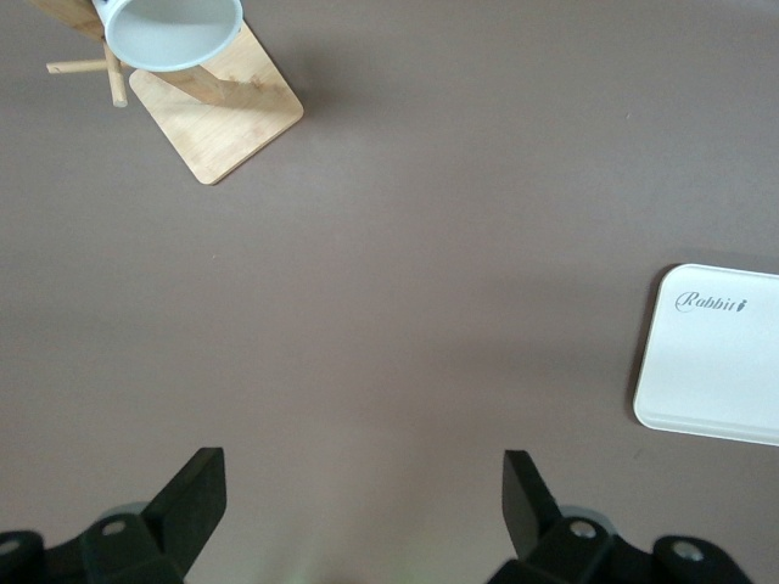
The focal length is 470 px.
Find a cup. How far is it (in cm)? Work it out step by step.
Pixel: (155, 35)
Endpoints: (105, 35), (235, 35)
Size in the image = 235 − 105 = 130 px
Physical size ≈ 8.2 cm
Depth = focal length × physical size / size in the image = 470 × 8.2 / 130 = 29.6 cm
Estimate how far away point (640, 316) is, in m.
0.609
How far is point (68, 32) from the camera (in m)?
0.580
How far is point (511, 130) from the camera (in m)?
0.578
